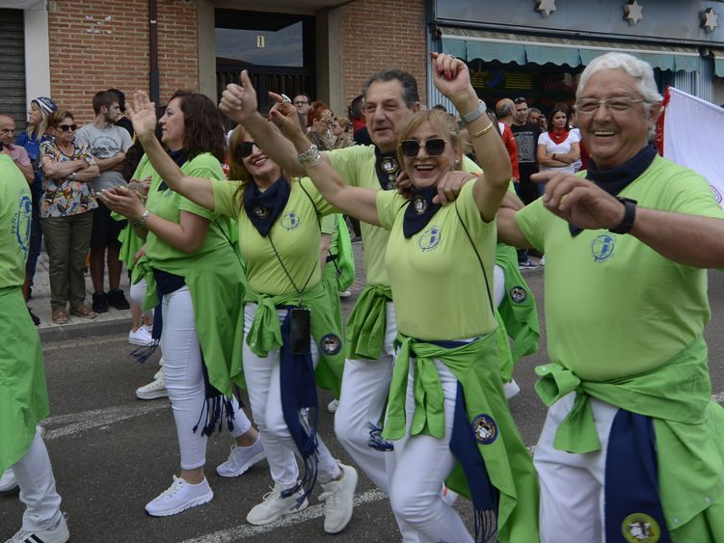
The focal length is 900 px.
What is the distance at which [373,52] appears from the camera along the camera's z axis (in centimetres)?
1415

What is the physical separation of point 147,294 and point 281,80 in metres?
10.0

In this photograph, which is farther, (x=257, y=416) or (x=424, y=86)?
(x=424, y=86)

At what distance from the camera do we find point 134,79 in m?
12.2

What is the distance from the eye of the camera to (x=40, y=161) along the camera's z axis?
8595 millimetres

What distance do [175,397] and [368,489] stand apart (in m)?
1.09

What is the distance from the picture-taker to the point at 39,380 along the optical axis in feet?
12.9

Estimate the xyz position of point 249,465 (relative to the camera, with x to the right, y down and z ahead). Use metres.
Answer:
(-0.60, 1.01, 4.85)

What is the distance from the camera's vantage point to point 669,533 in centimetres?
242

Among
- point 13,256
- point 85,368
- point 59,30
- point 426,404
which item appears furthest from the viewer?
point 59,30

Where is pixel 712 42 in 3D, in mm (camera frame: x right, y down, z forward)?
(7369, -4812, 18687)

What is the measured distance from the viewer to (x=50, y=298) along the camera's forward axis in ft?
28.7

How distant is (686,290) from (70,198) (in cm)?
693

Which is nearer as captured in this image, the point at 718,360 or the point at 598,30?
the point at 718,360

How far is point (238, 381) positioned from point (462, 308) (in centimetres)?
166

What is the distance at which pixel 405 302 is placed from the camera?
10.5 feet

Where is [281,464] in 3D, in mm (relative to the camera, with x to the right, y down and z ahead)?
(-373, 884, 4254)

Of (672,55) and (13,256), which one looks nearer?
(13,256)

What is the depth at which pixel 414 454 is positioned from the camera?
3120 millimetres

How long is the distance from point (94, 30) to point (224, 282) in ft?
28.6

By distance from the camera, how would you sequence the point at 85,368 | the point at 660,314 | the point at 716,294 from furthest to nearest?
the point at 716,294, the point at 85,368, the point at 660,314

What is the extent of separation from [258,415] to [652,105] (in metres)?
2.38

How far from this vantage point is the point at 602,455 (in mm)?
2506
